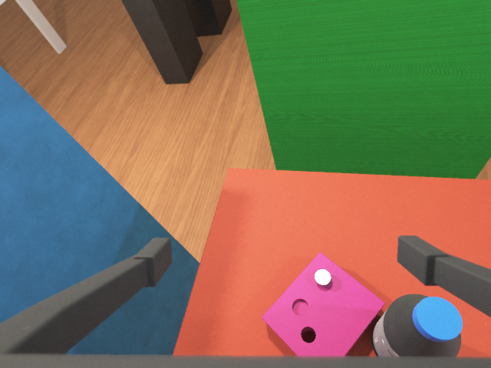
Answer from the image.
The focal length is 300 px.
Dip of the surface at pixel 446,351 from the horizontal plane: 63°
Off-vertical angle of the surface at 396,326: 27°
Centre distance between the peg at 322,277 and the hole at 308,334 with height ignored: 2.7 inches
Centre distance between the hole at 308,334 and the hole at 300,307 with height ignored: 1.2 inches
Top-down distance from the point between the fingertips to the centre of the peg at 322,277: 2.6 inches
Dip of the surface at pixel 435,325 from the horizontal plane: 0°
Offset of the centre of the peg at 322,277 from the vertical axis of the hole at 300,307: 1.8 inches
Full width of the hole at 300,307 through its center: 0.8 inches
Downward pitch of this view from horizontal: 54°
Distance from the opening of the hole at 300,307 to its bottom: 0.2 inches
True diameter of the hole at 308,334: 0.7 inches
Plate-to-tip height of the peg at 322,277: 0.4 inches
